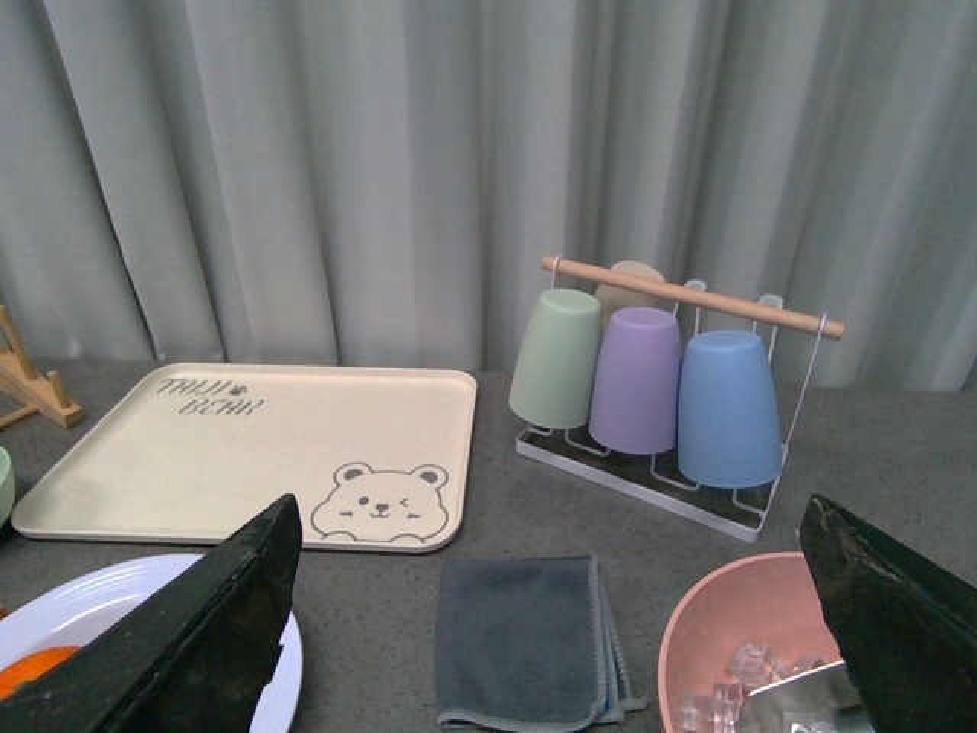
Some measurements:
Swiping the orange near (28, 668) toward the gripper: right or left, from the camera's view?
Right
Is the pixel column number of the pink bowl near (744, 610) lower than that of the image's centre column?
No
